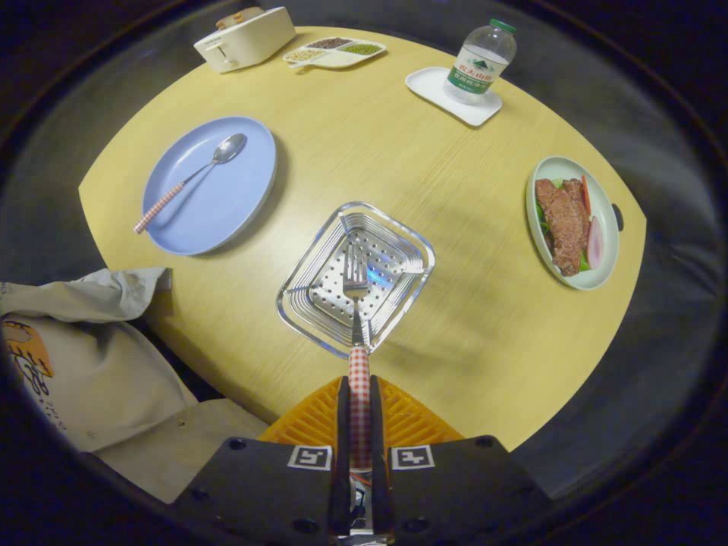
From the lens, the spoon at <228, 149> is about 25.3 centimeters away.
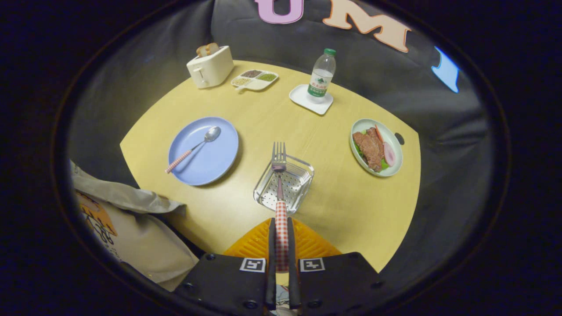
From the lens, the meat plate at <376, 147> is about 33.6 centimeters away.
